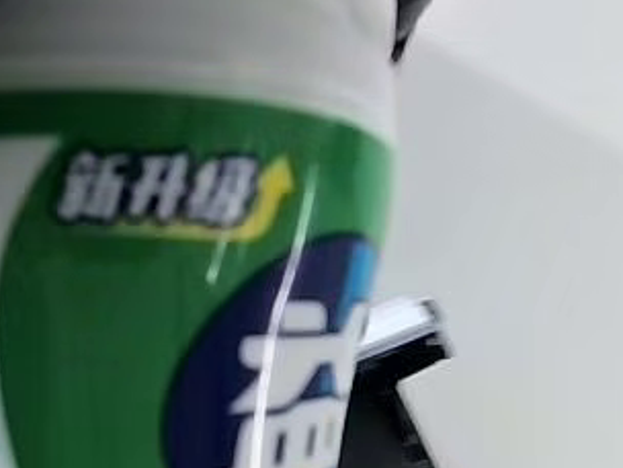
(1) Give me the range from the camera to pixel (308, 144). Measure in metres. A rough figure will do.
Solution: 0.06 m.
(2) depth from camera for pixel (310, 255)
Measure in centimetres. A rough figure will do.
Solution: 6 cm.
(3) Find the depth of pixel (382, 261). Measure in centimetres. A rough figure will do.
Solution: 61 cm.
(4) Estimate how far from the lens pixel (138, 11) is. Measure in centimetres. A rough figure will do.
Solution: 5 cm.
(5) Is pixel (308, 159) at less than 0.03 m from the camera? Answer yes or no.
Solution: No.
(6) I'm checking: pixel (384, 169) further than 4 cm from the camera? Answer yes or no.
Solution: Yes.
